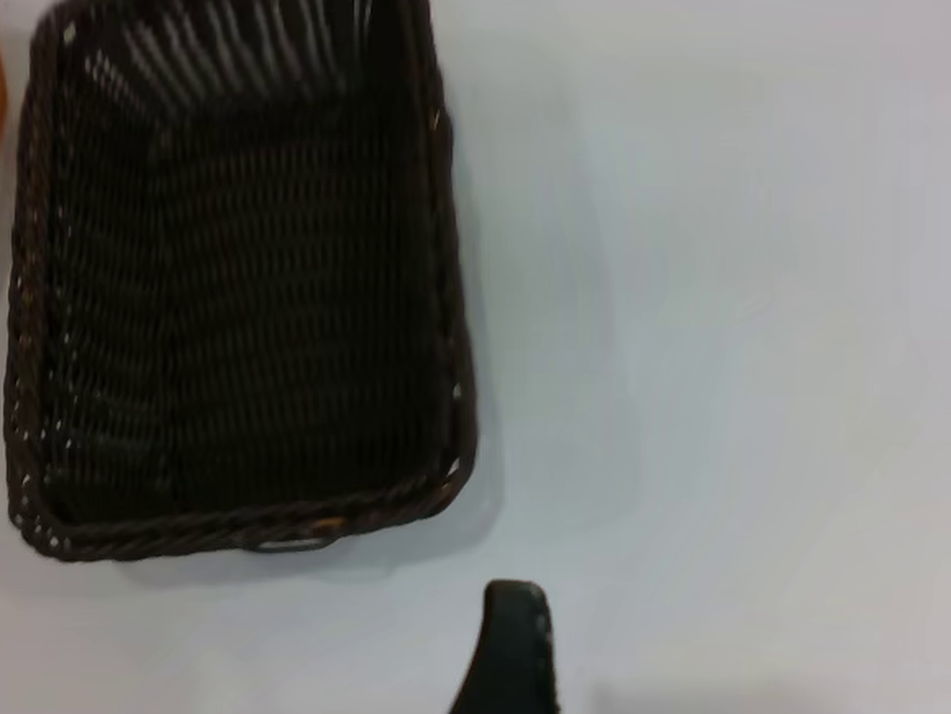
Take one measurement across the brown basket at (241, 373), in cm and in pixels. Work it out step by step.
Physical size ≈ 20.9 cm
Edges: (12, 275), (456, 248)
Size in the image = sqrt((456 - 12)^2 + (275 - 248)^2) = 445 px
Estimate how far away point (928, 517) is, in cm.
46.8
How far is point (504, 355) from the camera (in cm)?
52.3
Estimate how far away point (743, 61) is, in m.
0.568
